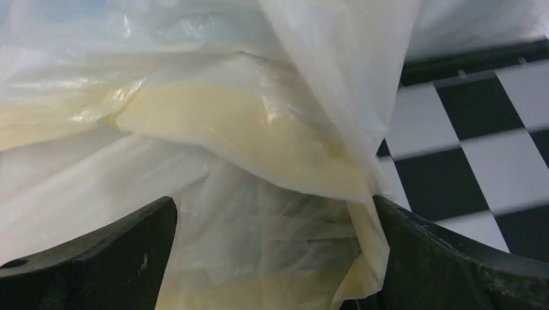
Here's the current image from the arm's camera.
<question>What's the spatial distance between the spot at pixel [219, 86] and the spot at pixel [466, 299] (centimetres)? Round it.</question>
<answer>13 cm.</answer>
<question>I'd like to know the distance between the spot at pixel [180, 169] and the spot at pixel [448, 210]. Report lengths in centimetres. Round it.</question>
<answer>13 cm.</answer>
<question>Camera-to-spot at pixel [448, 210] range (centimetres)? Round it.</question>
<answer>15 cm.</answer>
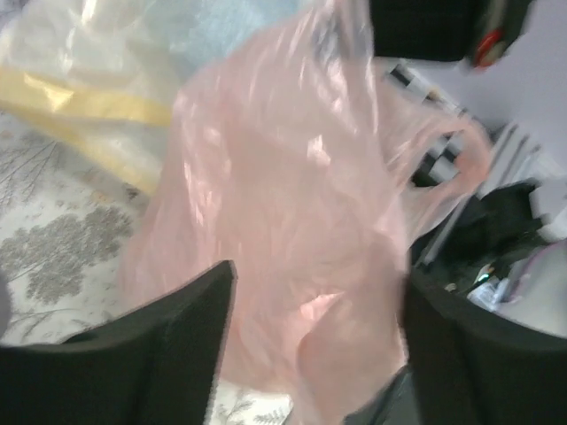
<question>What's the spatial distance between the spot at pixel [143, 153] and the spot at pixel [210, 352] (centimetres)? Round it.</question>
<answer>34 cm.</answer>
<question>I'd like to know the distance between the spot at pixel [219, 305] and the spot at pixel [562, 42]. Report lengths in centimetres. Round it.</question>
<answer>72 cm.</answer>
<question>Camera-to-spot at pixel [383, 402] range (centimetres)? Round it.</question>
<answer>44 cm.</answer>
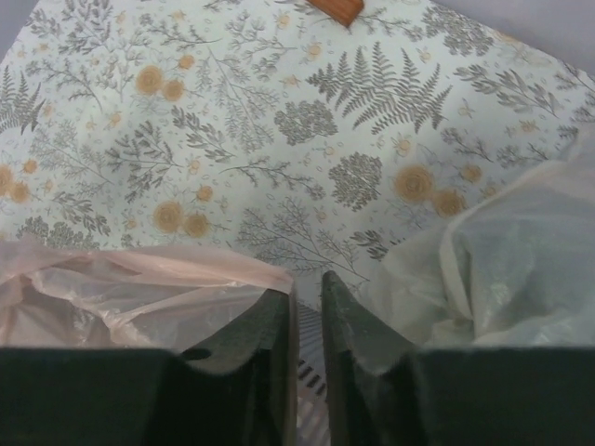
<question>What's the spatial distance between the spot at pixel [231, 249] and the spot at pixel [341, 133] (centimetres)? Round it.</question>
<answer>18 cm.</answer>
<question>I'd like to know the distance between the spot at pixel [281, 300] and the spot at pixel [133, 137]. Report lengths in centimetres. Round it.</question>
<answer>48 cm.</answer>
<question>Camera-to-spot at pixel [133, 137] range (centimetres)? Round it.</question>
<answer>52 cm.</answer>
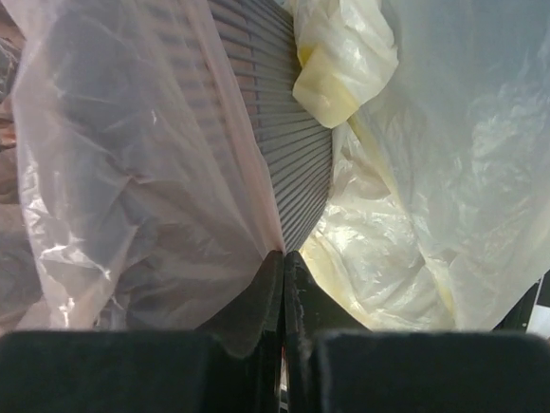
<question>What's the spatial distance between the spot at pixel [505, 172] and the spot at pixel [30, 193] (centimetres)? Round it.</question>
<answer>21 cm.</answer>
<question>I'd like to know the distance between the spot at pixel [73, 87] and the spot at pixel [431, 385]. Report lengths in centimetres. Round it.</question>
<answer>10 cm.</answer>
<question>Camera-to-spot at pixel [356, 192] range (centimetres)? Round it.</question>
<answer>31 cm.</answer>
